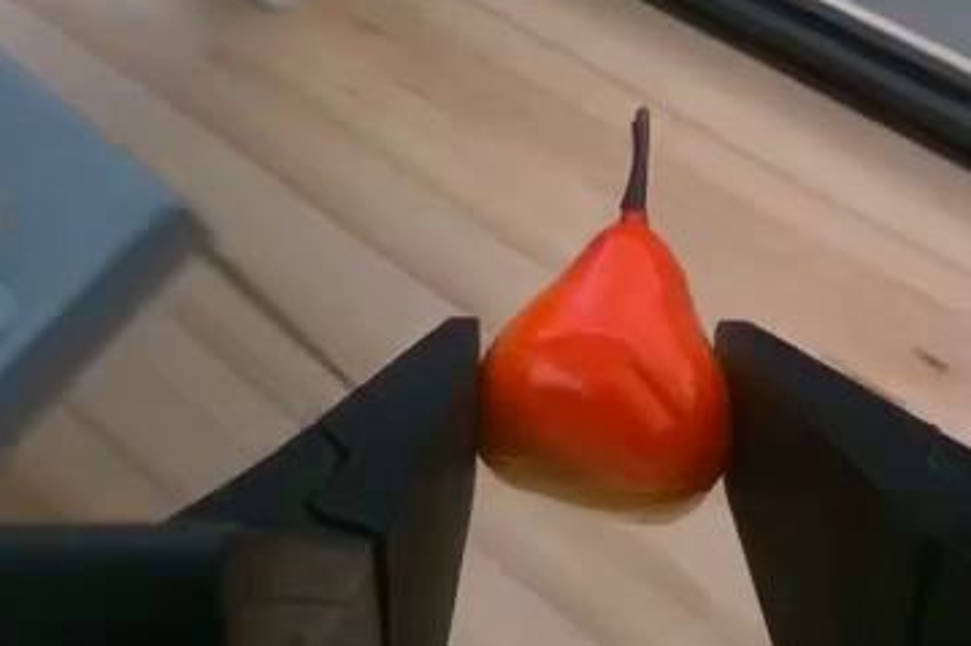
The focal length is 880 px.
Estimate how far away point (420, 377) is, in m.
0.085
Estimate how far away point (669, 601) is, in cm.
23.3
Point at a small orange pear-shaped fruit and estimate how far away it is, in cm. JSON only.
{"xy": [601, 382], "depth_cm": 9.1}
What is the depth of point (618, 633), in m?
0.230
